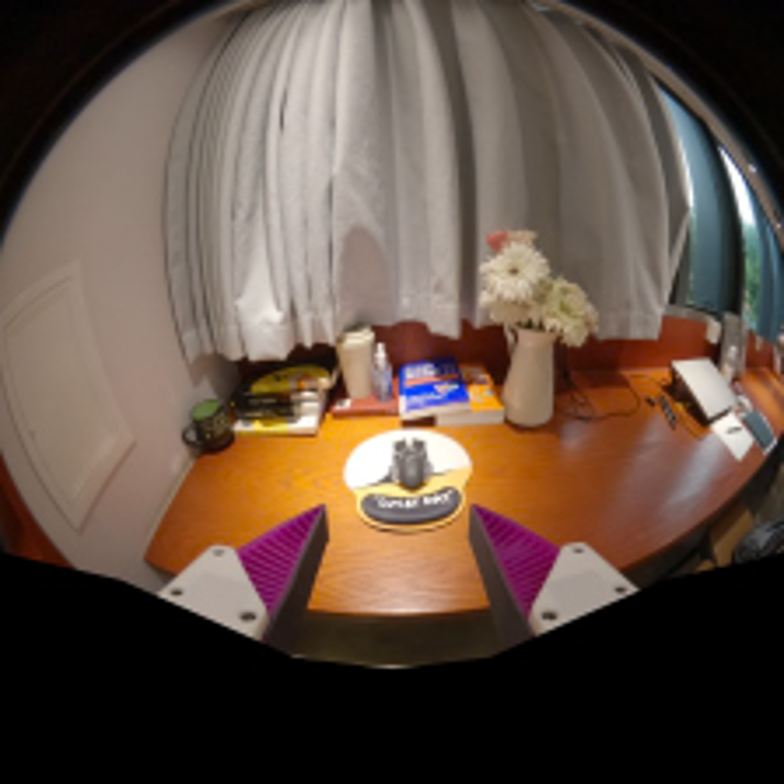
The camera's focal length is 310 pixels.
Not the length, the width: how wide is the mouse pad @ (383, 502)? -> about 21.9cm
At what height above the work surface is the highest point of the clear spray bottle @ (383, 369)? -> about 15.0cm
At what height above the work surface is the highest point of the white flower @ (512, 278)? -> about 36.2cm
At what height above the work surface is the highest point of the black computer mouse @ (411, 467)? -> about 4.5cm
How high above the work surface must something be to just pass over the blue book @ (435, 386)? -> about 6.3cm
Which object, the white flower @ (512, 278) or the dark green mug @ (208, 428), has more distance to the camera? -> the dark green mug
